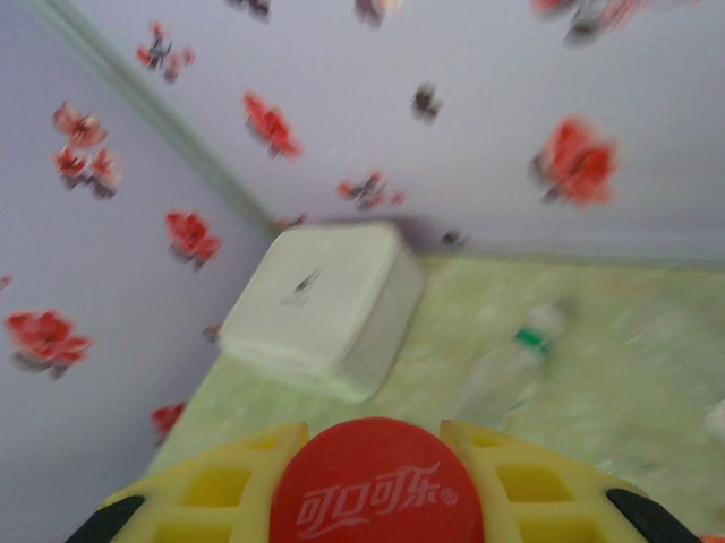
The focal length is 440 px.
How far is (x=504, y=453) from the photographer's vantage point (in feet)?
0.238

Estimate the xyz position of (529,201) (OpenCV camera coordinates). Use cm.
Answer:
(20.1, -8.6, 53.8)

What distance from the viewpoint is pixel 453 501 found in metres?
0.060

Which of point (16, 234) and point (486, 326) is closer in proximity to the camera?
point (486, 326)

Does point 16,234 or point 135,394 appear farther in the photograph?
point 135,394

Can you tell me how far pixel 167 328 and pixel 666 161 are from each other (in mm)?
763

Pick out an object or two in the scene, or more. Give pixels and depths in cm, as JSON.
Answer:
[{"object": "red cap", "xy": [380, 487], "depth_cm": 6.4}]

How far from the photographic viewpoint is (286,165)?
0.719 metres

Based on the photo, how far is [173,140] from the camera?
2.470 feet

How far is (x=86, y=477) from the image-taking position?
0.698m

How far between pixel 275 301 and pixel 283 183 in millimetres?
240

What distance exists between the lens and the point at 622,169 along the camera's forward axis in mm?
443

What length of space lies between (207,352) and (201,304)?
9.4 cm

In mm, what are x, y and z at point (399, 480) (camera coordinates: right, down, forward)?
(5, 31, 65)

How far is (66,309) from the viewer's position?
2.176ft

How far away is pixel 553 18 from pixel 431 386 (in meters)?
0.391

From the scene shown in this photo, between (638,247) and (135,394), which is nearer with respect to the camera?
(638,247)

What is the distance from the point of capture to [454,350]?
53.9 centimetres
